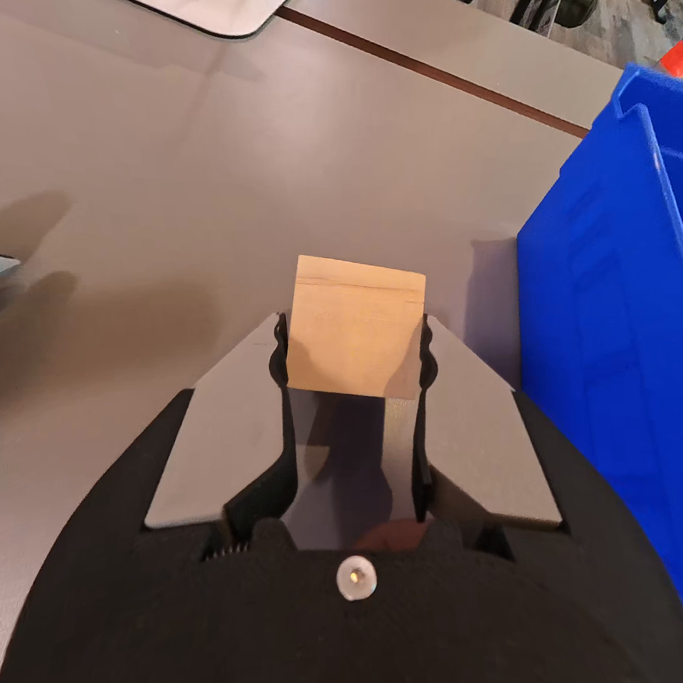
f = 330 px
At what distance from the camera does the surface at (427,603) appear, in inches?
About 1.8 in
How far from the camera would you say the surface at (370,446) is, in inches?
About 6.5 in
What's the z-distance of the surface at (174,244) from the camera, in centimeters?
About 19.5 cm
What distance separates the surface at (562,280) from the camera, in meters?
About 0.172 m
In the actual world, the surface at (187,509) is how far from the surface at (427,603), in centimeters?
About 4.5 cm
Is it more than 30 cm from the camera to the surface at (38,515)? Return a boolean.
False
